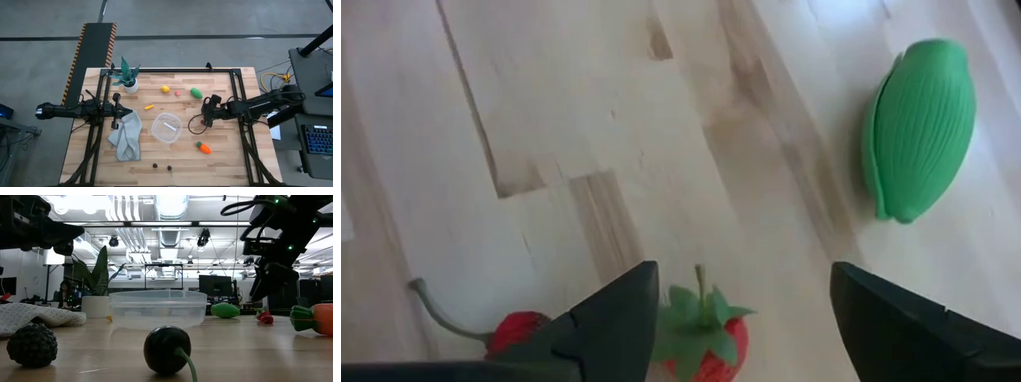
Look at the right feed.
Width-wise, the green oval pod @ <920, 128> comes in at 49 mm.
The direct distance between the green oval pod @ <920, 128> and the small strawberry @ <706, 351> works out to 140 mm.
The thin stem @ <443, 320> is at a depth of 131 mm.
The camera's distance to the green oval pod @ <920, 128> comes out to 178 mm.
